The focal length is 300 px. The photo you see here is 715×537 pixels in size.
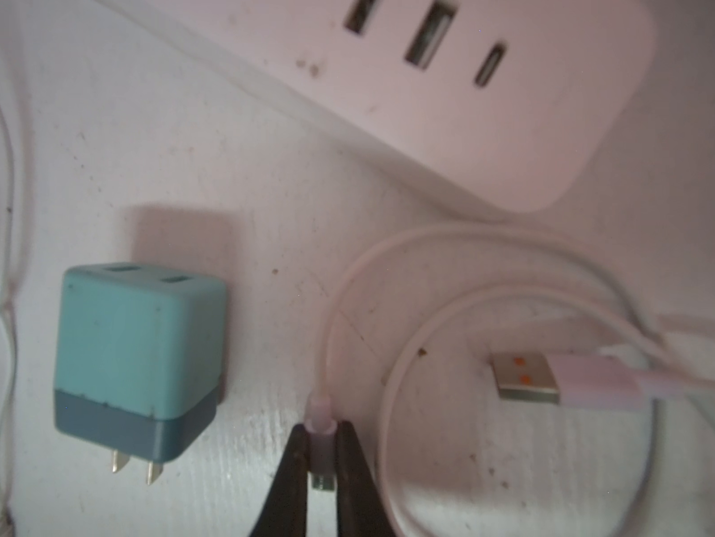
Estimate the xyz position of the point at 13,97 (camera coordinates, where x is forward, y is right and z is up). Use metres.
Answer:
(0.094, -0.123, 0.057)

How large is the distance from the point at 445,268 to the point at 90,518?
0.16m

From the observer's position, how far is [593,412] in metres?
0.09

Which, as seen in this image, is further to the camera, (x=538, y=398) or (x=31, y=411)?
(x=31, y=411)

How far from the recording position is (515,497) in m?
0.09

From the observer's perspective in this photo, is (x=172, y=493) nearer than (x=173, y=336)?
No

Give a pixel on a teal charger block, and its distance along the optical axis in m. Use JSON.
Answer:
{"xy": [138, 353], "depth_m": 0.073}

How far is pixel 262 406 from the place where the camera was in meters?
0.10

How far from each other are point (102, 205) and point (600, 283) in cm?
15.5

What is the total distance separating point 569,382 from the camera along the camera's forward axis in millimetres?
84

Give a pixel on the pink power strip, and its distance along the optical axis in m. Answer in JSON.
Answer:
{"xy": [492, 107], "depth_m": 0.062}

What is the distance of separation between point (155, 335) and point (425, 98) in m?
0.08

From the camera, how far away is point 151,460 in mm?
76

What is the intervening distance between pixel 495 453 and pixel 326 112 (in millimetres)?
100

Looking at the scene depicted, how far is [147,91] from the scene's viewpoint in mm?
89

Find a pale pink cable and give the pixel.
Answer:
(324, 345)

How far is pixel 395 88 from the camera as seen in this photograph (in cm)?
6.3

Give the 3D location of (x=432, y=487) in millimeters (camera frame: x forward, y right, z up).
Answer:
(96, 23, -64)

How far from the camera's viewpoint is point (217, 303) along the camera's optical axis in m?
0.09
